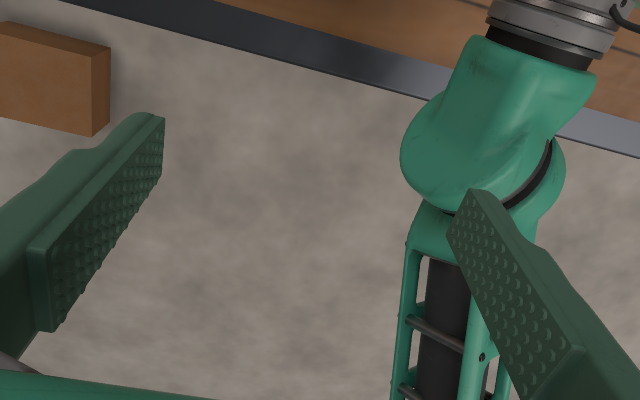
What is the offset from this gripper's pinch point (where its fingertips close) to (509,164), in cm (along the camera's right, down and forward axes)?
(9.8, -1.2, 6.9)

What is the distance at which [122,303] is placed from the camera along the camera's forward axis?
161.1 cm

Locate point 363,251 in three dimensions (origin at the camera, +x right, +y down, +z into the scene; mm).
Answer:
(156, 184, 1494)

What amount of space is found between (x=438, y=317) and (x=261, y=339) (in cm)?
157.0

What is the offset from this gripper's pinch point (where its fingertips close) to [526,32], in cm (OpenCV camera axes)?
(10.1, -7.5, 5.7)

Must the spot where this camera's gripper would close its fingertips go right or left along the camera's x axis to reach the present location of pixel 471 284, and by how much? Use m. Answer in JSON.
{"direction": "right", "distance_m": 0.049}

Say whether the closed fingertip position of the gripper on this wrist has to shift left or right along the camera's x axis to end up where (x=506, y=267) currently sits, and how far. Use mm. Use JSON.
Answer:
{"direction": "right", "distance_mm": 53}

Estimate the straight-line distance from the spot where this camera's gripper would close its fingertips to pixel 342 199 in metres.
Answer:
1.24

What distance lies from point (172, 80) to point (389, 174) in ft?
2.31

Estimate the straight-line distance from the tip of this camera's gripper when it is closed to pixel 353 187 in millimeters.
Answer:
1218

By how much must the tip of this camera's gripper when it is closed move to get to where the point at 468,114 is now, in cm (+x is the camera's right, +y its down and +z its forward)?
(8.4, -4.2, 8.8)

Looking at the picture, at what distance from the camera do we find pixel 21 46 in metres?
1.01

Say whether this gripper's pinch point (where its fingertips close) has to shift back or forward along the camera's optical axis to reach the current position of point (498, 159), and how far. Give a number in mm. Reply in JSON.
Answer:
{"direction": "forward", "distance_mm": 73}

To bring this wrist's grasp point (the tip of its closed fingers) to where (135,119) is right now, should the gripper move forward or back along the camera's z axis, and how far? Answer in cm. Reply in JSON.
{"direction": "back", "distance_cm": 2.1}

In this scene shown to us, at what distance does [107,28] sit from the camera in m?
1.10

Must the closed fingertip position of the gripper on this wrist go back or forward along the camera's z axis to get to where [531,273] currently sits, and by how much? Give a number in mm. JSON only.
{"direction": "back", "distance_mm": 37}

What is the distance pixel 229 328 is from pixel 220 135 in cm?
83.4

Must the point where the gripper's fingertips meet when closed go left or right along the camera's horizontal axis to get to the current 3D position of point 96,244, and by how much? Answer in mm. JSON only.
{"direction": "left", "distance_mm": 51}

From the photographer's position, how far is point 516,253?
11.6 centimetres

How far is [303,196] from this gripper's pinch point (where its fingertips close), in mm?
1229
